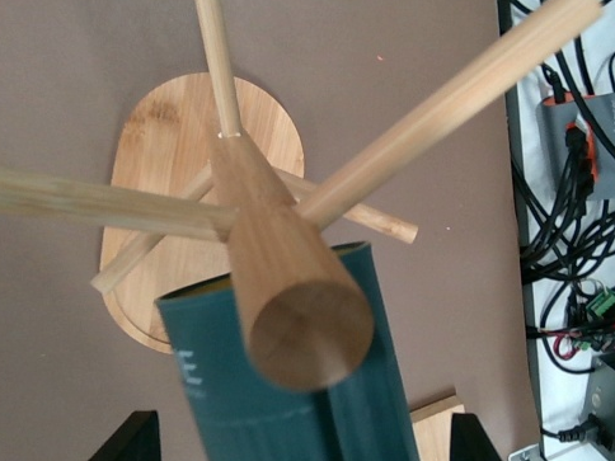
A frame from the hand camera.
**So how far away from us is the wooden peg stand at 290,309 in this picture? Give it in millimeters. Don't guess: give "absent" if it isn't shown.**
90 mm, roughly.

